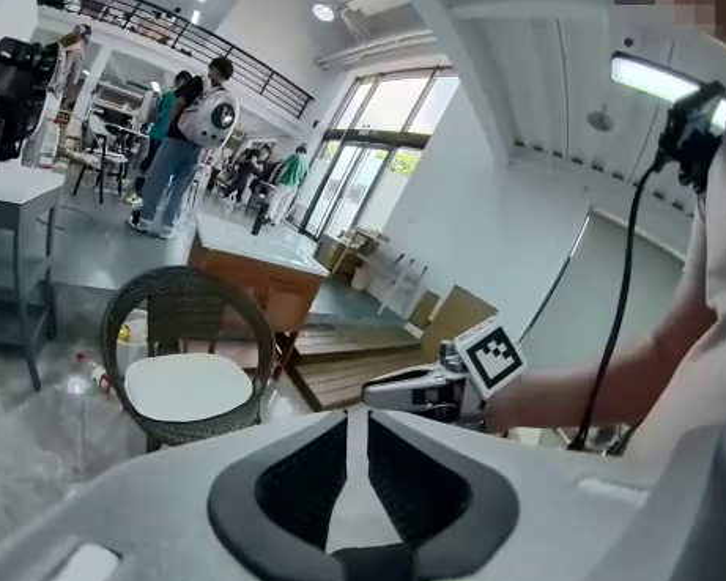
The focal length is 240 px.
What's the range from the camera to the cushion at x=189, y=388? The depth of the cushion at x=189, y=388 is 2.1 ft.
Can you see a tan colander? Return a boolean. false
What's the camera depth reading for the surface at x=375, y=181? Seen from the camera, the surface at x=375, y=181 lies at a depth of 14.3 ft.
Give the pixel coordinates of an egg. I can't find the egg in this picture.
